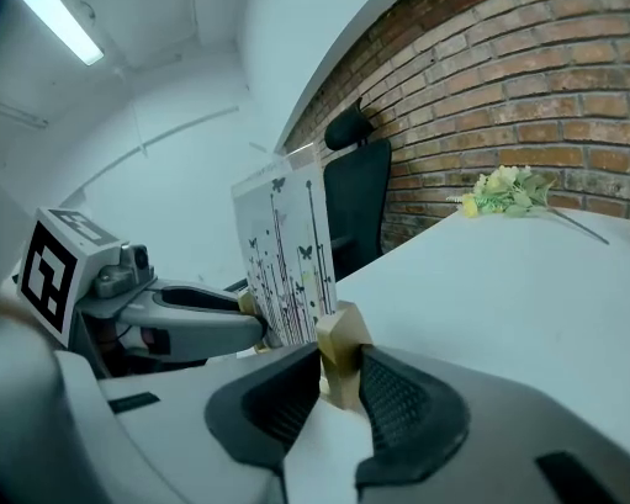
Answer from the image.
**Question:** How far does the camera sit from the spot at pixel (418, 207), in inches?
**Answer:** Close to 27.9 inches.

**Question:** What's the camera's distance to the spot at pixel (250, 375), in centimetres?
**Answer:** Its depth is about 6.7 centimetres.

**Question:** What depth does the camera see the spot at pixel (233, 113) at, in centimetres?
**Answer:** About 191.3 centimetres.

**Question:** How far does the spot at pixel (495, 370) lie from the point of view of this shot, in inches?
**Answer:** Estimated at 3.2 inches.

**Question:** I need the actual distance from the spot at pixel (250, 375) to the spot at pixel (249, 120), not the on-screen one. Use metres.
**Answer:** They're about 2.634 metres apart.

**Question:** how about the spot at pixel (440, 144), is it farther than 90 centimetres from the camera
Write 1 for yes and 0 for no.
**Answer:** 0

